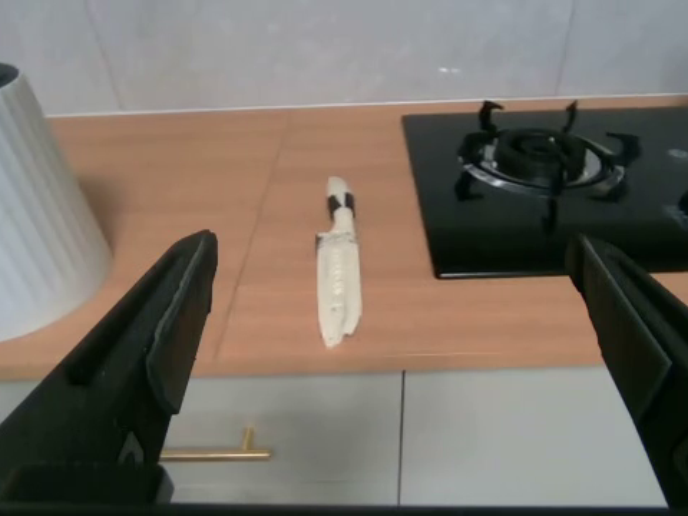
the knife near (336, 242) width across	3.9 centimetres.
